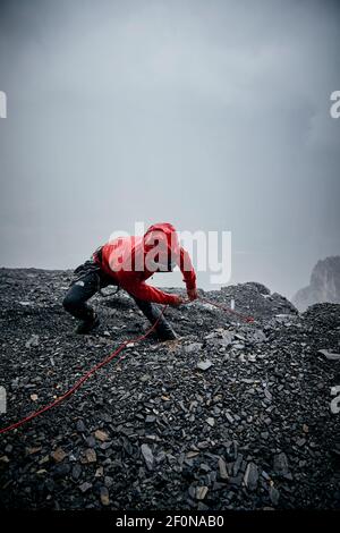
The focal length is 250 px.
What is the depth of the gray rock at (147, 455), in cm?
289.1
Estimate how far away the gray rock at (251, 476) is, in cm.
273.0
